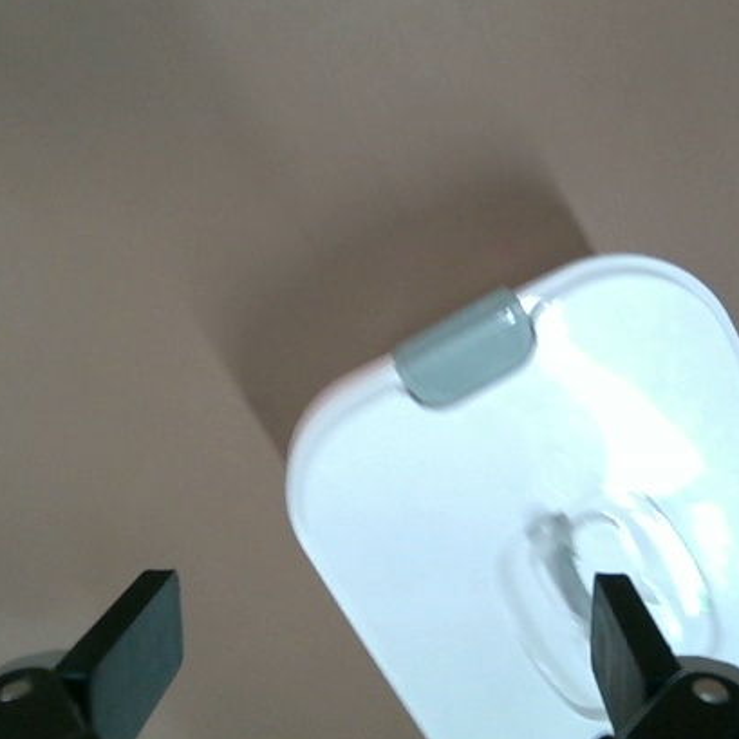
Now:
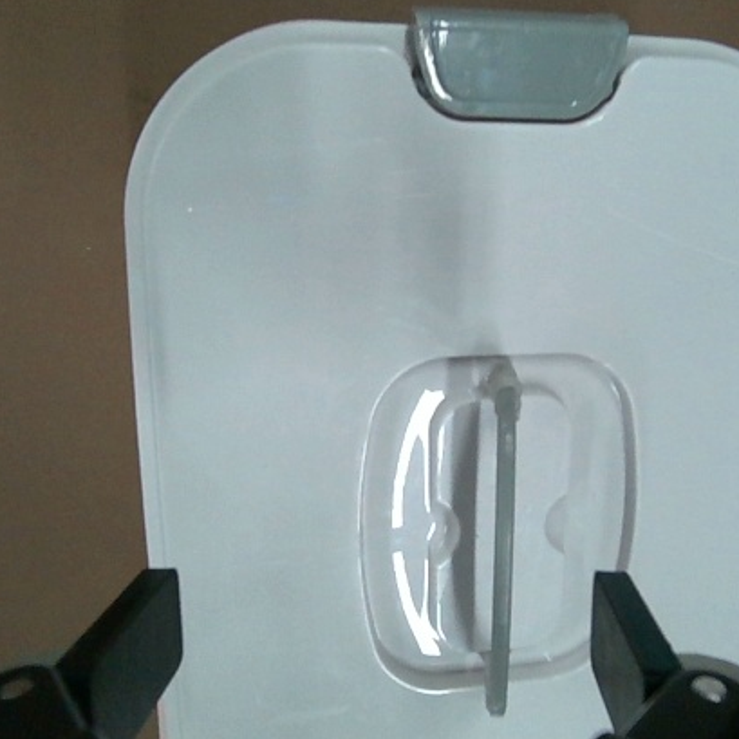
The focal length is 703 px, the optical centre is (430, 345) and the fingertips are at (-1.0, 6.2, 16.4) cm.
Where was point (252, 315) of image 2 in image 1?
[397, 566]
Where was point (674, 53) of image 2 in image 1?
[560, 290]
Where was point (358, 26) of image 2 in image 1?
[369, 380]
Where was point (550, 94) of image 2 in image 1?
[497, 360]
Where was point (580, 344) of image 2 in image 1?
[598, 481]
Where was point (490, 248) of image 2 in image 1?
[511, 459]
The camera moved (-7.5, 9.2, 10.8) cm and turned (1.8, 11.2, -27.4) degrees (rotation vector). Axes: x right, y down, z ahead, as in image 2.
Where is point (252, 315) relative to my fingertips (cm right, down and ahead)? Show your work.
In image 1: (397, 566)
Lens distortion: small
Without the rotation = (397, 566) rotated by (-1.8, -11.2, 27.4) degrees = (150, 524)
Shift in y = 524 − 315 = 209 px
Pixels from centre = 524 − 345 = 179 px
Depth = (focal length × move down − pixels from centre × move ahead) ÷ shift = (703 × 9.2 − 179 × 10.8) ÷ 209 = (6467.6 − 1933.2) ÷ 209 = 4534.4 ÷ 209 = 21.7 cm
Right of the camera = (x − centre x) × depth ÷ focal length = (252 − 430) × 21.7 ÷ 703 = -5.5 cm
Down from the camera = (y − centre y) × depth ÷ focal length = (315 − 345) × 21.7 ÷ 703 = -0.9 cm
From the fingertips = (right, down, depth) − fingertips = (-5.5, -0.9, 21.7) − (-1.0, 6.2, 16.4) = (-4.5, -7.1, 5.3) cm
Is that point where the fingertips would close? no
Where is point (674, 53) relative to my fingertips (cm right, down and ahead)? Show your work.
In image 1: (560, 290)
Lens distortion: small
Without the rotation = (560, 290) rotated by (-1.8, -11.2, 27.4) degrees = (431, 345)
Shift in y = 345 − 53 = 292 px
Pixels from centre = 345 − 345 = 0 px
Depth = (focal length × move down − pixels from centre × move ahead) ÷ shift = (703 × 9.2 − 0 × 10.8) ÷ 292 = (6467.6 − 0) ÷ 292 = 6467.6 ÷ 292 = 22.1 cm
Right of the camera = (x − centre x) × depth ÷ focal length = (674 − 430) × 22.1 ÷ 703 = 7.7 cm
Down from the camera = (y − centre y) × depth ÷ focal length = (53 − 345) × 22.1 ÷ 703 = -9.2 cm
From the fingertips = (right, down, depth) − fingertips = (7.7, -9.2, 22.1) − (-1.0, 6.2, 16.4) = (8.7, -15.4, 5.7) cm
Is that point where the fingertips would close? no
